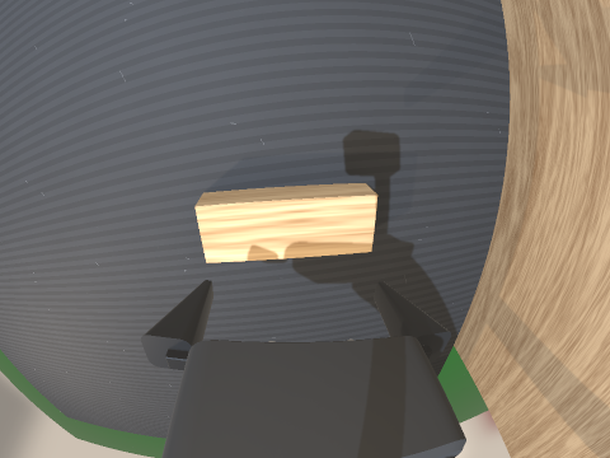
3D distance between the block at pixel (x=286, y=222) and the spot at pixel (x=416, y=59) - 201 millimetres
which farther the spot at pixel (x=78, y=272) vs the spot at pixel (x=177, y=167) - The spot at pixel (x=78, y=272)
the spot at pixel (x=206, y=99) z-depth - 212 millimetres
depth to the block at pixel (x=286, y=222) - 237 millimetres
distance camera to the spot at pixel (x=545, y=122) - 359 millimetres
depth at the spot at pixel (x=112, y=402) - 431 millimetres
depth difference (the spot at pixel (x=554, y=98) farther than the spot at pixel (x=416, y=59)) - 102 millimetres
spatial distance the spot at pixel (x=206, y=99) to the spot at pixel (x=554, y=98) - 572 millimetres
